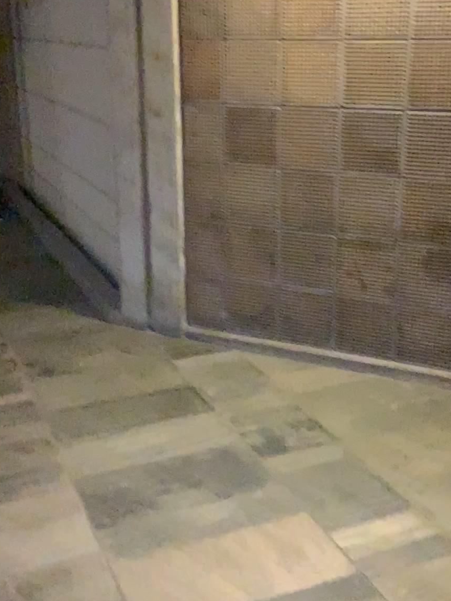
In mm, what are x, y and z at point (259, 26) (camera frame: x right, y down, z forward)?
(134, -1073, 3213)

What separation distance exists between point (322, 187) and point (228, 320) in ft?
2.52

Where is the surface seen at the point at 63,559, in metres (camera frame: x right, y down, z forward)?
(-0.43, 0.69, 2.29)

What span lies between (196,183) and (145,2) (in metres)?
0.77

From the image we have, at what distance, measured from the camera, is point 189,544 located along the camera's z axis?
7.74 feet

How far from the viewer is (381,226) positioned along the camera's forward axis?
3.23m

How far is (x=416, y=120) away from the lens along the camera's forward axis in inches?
120

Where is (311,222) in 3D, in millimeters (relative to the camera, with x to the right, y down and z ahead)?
(346, -316, 3366)

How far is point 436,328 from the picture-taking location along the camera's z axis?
325 centimetres

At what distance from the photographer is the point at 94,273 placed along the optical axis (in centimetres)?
441

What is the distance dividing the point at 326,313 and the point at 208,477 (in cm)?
104

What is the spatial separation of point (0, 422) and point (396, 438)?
4.59 feet

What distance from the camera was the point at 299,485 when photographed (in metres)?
2.63

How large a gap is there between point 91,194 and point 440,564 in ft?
10.2

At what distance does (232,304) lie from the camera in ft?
12.0

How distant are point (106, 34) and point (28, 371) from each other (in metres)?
1.88

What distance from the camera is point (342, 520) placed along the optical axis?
96.6 inches

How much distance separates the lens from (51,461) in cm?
277
